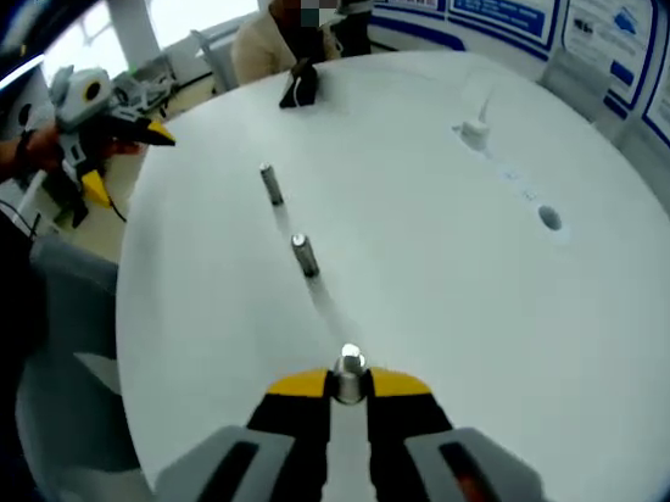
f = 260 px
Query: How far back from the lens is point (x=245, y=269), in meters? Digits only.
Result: 0.262
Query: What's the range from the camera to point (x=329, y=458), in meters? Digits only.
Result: 0.159
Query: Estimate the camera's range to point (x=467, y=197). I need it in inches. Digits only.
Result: 11.1
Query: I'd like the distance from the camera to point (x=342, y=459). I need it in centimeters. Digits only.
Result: 15.8
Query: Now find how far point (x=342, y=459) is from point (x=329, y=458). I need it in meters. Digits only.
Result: 0.011
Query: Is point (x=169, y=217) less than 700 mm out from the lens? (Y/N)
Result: Y
